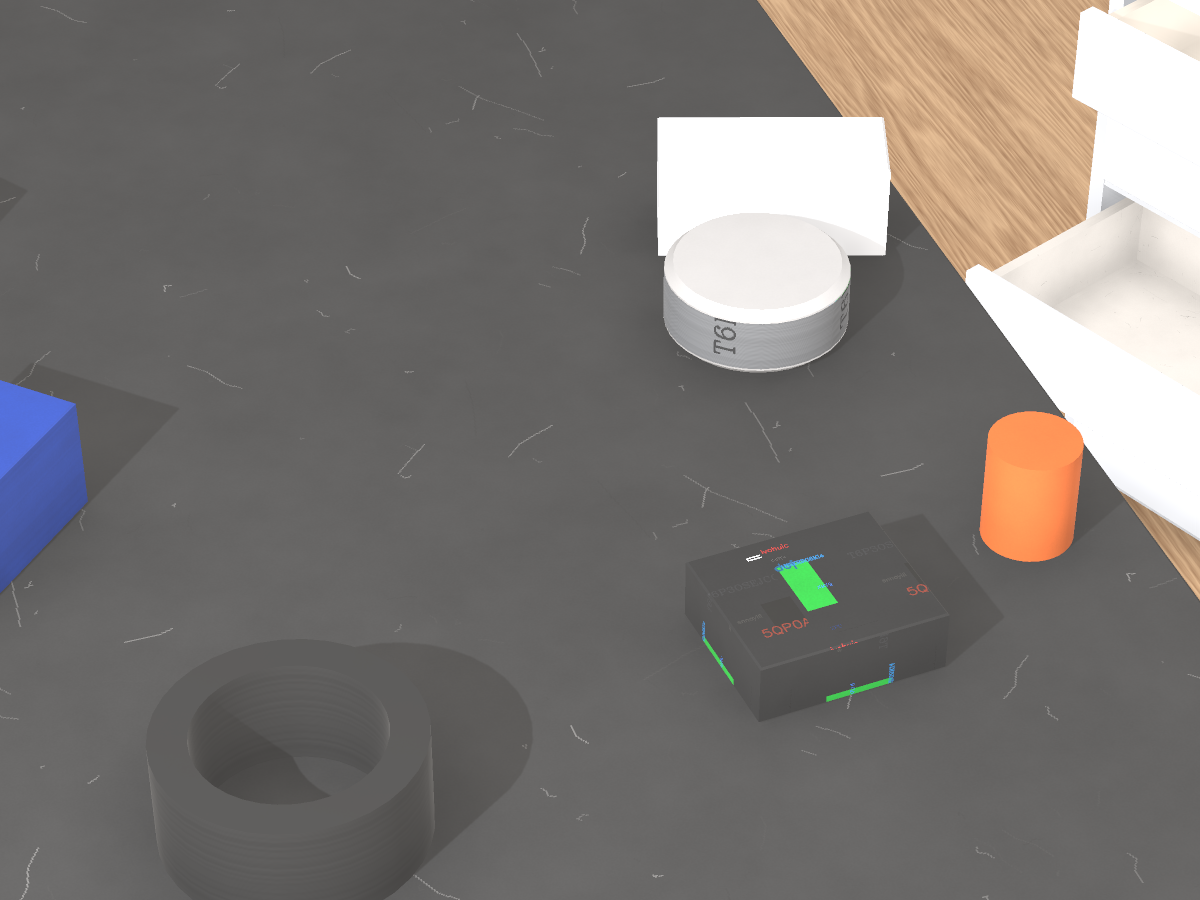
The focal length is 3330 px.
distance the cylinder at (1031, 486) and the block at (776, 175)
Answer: 0.8 ft
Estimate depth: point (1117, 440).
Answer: 7.3 ft
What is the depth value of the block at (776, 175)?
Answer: 5.1 ft
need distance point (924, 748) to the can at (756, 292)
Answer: 0.9 ft
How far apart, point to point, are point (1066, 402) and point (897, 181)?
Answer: 1.9 ft
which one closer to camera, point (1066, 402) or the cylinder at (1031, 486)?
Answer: the cylinder at (1031, 486)
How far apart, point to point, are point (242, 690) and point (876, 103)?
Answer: 5.6 ft
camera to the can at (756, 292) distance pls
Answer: 4.9 ft
